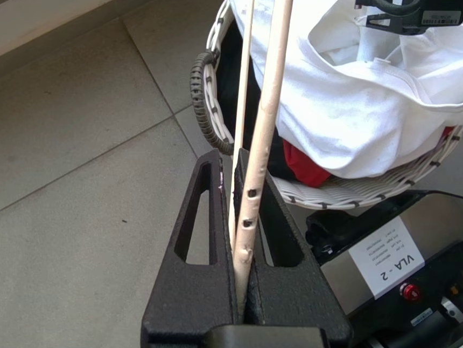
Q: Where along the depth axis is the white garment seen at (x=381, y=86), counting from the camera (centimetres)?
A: 38.4 centimetres
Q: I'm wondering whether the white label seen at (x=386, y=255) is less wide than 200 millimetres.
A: Yes
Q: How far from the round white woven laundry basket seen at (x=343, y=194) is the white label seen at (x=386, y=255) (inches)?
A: 6.5 inches
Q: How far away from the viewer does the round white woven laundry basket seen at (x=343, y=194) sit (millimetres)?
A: 499 millimetres
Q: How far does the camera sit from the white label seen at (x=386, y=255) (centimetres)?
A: 57.4 centimetres
